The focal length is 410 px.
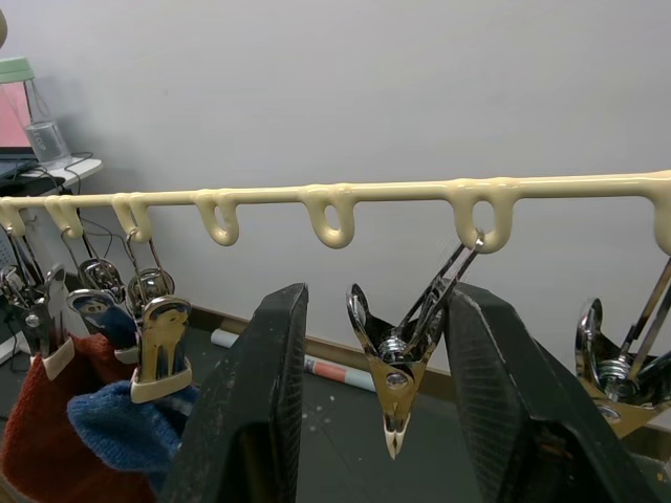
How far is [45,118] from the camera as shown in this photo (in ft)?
3.285

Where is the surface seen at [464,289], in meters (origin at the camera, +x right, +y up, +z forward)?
(0.029, -0.010, 0.094)

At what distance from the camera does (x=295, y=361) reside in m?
0.077

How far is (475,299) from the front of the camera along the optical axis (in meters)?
0.087

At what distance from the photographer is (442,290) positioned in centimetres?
9.7

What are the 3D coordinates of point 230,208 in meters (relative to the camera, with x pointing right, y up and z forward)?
(-0.037, 0.014, 0.142)

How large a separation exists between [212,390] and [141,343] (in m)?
0.100

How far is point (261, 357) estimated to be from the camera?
2.74 inches

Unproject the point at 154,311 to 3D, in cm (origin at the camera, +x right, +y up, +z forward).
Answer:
(-6.5, -2.2, 14.3)

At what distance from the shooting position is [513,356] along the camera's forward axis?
68mm

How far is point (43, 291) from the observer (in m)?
0.176

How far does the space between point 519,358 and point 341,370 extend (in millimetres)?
1104

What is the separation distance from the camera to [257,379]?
2.56 inches

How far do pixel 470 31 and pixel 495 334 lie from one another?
0.728 meters

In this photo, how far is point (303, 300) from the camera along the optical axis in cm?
9.4
